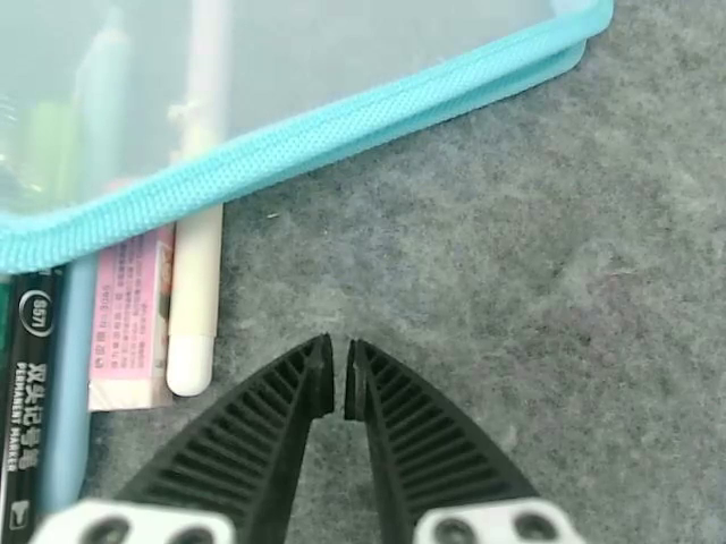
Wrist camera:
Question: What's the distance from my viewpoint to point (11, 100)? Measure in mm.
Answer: approximately 152 millimeters

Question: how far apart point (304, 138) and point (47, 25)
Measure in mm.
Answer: approximately 94 millimeters

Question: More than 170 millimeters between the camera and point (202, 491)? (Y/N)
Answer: N

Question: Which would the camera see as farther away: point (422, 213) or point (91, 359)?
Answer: point (422, 213)

